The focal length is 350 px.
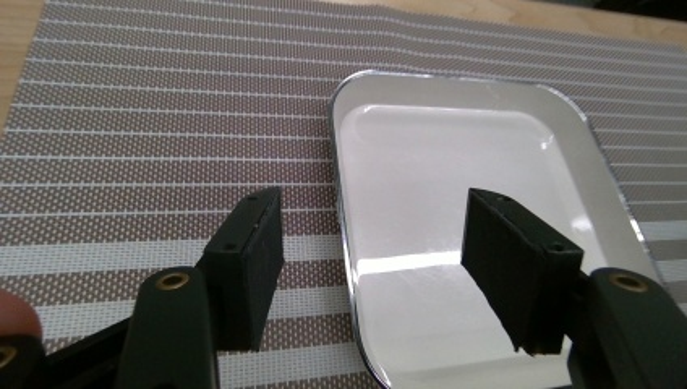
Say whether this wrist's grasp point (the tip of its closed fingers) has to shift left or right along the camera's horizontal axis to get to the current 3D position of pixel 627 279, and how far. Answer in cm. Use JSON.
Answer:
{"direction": "right", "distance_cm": 4.3}

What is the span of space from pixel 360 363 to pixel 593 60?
27.0 centimetres

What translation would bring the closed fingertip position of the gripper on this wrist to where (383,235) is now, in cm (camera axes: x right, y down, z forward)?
(0.9, 1.2, 5.0)

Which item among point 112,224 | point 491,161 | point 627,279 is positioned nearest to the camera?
point 627,279

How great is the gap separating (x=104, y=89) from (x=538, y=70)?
0.259m

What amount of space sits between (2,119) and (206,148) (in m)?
0.083

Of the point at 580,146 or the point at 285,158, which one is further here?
the point at 580,146

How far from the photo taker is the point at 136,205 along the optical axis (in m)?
0.145

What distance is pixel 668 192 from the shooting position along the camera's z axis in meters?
0.219

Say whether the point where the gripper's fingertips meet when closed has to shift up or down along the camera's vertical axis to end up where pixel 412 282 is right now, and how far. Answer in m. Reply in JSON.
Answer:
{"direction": "down", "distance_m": 0.032}

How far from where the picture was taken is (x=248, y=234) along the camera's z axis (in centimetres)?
7.5

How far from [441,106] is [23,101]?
0.201m

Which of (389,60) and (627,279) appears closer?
(627,279)

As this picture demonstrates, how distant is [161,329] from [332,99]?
131 millimetres

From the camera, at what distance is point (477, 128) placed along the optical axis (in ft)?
0.661

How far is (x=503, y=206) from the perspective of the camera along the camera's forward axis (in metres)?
0.086

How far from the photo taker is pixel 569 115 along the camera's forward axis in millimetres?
202

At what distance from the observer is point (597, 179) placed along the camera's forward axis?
19.0 centimetres

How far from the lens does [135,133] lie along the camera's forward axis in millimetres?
157

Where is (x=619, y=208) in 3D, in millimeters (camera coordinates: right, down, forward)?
(143, 7, 180)

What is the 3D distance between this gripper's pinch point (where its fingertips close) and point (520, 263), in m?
0.049

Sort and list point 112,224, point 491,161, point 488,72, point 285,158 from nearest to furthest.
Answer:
point 112,224
point 285,158
point 491,161
point 488,72

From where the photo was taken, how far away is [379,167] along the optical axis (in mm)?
177

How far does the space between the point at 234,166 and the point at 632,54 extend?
31.2 cm

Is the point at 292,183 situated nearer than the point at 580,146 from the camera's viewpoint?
Yes

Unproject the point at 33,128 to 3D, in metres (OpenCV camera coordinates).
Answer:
(-0.132, -0.028, 0.148)

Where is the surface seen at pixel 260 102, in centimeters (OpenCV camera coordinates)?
(-4.3, -4.7, 17.9)
